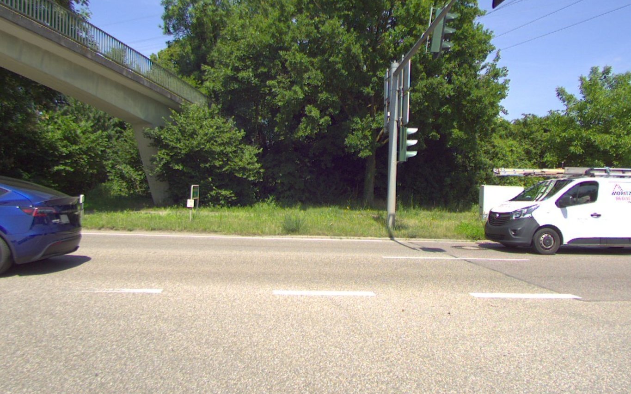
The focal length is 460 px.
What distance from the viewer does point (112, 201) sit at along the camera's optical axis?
74.8 feet

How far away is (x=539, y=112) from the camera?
30956mm

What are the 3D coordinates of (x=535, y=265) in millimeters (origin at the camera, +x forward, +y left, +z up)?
(9372, -4312, -1304)

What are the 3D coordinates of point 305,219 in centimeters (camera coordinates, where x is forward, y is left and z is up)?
(1560, 34, -73)

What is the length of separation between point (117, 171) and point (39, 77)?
13.5 m

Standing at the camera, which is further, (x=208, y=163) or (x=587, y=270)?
(x=208, y=163)

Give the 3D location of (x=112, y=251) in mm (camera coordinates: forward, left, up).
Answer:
(9609, 4342, -1124)

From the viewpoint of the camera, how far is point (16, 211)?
6.88 metres

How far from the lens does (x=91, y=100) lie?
1836cm

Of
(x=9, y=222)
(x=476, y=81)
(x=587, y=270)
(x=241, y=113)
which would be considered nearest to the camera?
(x=9, y=222)

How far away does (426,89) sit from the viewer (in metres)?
20.8

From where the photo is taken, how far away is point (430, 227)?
1536 centimetres

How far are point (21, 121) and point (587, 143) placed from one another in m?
33.8

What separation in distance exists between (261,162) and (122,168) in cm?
916

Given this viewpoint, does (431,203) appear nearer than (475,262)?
No

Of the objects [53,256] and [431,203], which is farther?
[431,203]

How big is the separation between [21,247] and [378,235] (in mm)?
10075

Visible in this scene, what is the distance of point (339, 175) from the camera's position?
28.0 meters

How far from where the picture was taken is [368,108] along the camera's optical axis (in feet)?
72.6

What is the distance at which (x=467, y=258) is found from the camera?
1007cm

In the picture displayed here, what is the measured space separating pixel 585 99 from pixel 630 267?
2130cm

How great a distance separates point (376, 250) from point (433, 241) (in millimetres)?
3126

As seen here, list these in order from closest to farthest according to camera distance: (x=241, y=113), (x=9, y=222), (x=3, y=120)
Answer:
(x=9, y=222)
(x=241, y=113)
(x=3, y=120)
